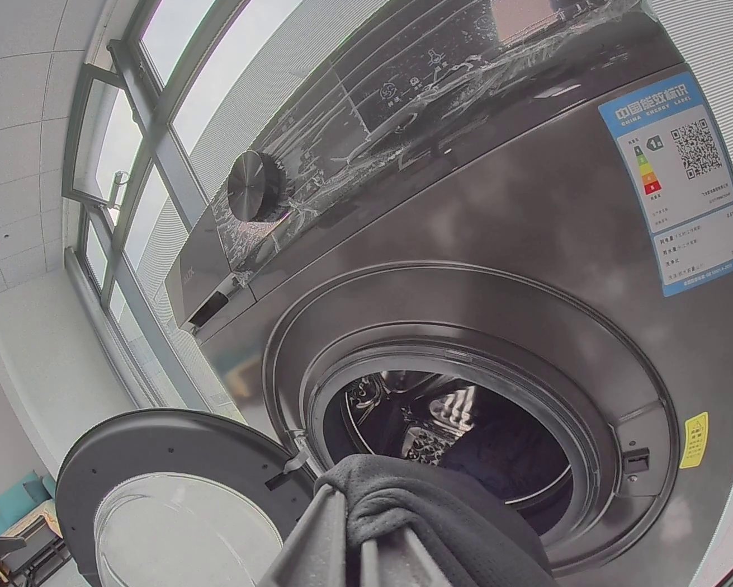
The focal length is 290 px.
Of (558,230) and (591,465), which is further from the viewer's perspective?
(591,465)

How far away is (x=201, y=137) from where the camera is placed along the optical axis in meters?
1.30

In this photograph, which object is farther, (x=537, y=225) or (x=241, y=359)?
(x=241, y=359)

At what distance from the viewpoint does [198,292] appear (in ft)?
1.08

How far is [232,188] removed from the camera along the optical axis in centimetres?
23.6

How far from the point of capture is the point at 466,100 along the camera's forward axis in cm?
14.3

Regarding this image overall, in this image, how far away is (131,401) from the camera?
269.0 cm

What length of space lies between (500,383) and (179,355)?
8.659 feet

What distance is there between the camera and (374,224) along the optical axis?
0.656 feet

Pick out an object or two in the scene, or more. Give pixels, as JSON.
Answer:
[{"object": "garment", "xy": [468, 539]}]

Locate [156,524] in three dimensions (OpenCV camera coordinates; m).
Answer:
(-0.275, 0.298, 0.249)

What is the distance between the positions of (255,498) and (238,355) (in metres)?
0.20

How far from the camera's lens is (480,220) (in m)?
0.17

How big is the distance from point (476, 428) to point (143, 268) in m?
2.70

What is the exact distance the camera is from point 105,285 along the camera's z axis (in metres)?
2.62

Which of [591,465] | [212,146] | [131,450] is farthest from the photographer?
[212,146]

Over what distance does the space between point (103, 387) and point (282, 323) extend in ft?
12.68

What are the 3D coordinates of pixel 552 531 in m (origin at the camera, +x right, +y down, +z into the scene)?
(0.202, 0.241, 0.214)
